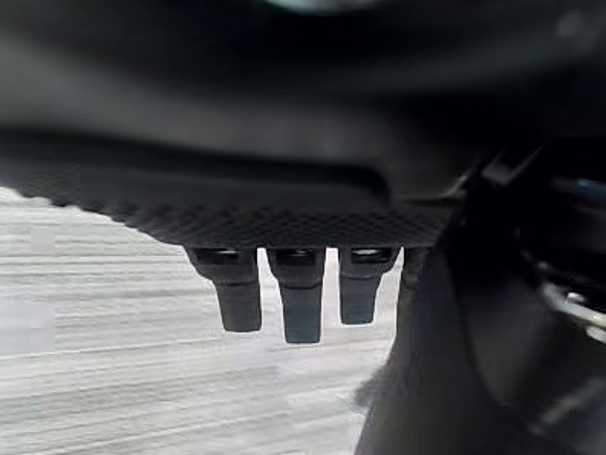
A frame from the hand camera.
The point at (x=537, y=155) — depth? About 6.0 cm
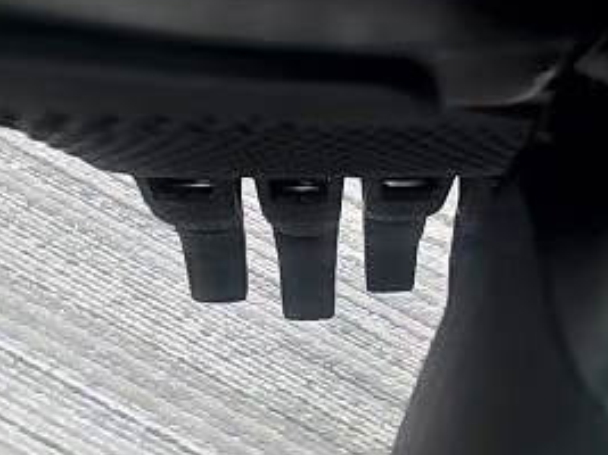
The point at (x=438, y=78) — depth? About 6.2 cm
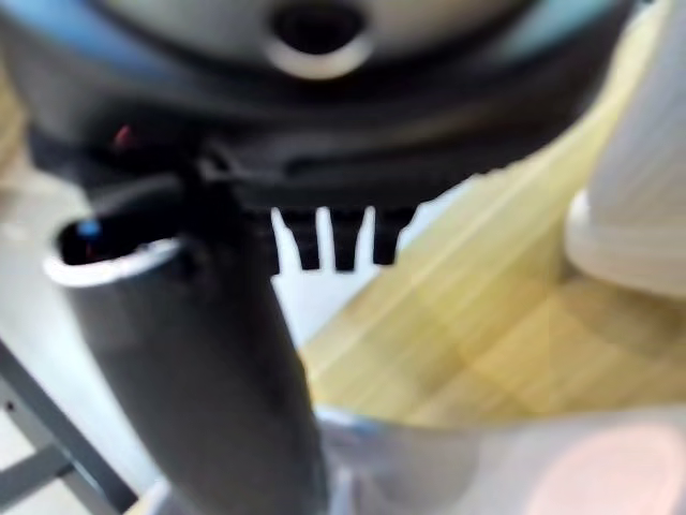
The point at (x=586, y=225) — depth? About 14.1 cm
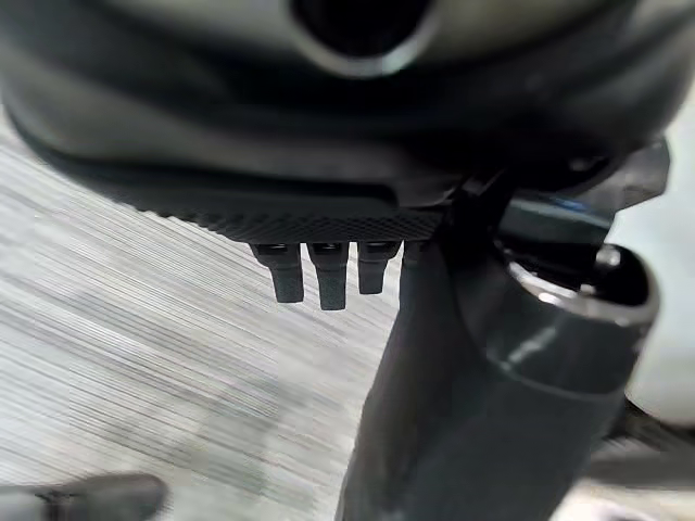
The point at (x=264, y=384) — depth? About 49.8 cm
